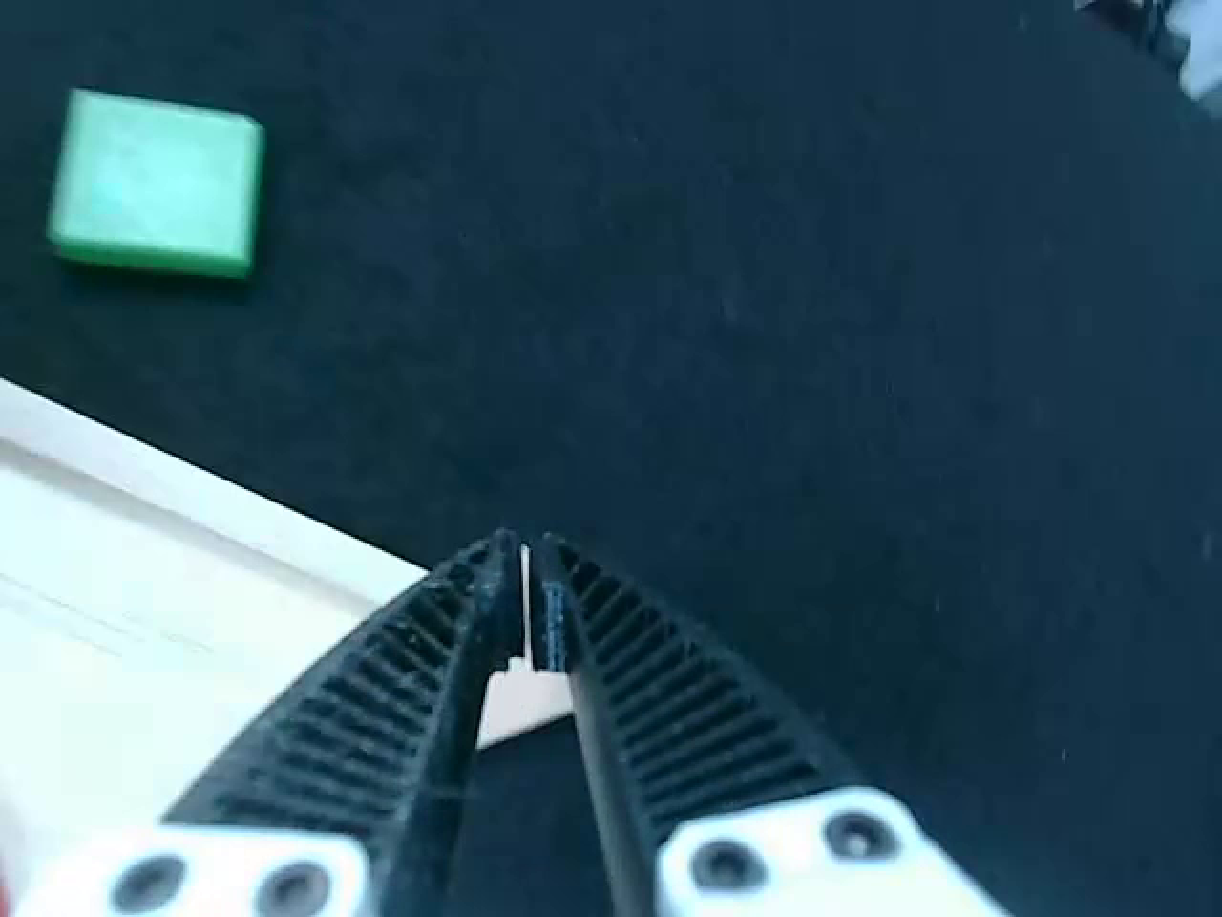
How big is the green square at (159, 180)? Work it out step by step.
Real size: about 3.7 cm
Edge pixels: (145, 272), (172, 104)
Size in the image = sqrt((172 - 145)^2 + (272 - 104)^2) = 170 px
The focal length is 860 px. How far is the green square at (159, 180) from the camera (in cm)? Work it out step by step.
Depth = focal length * real size / size in the image = 860 * 3.7 / 170 = 18.7 cm
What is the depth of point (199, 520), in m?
0.169
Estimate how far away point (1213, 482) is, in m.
0.264
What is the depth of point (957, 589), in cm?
22.4
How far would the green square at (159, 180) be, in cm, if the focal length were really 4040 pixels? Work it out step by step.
Depth = focal length * real size / size in the image = 4040 * 3.7 / 170 = 87.9 cm
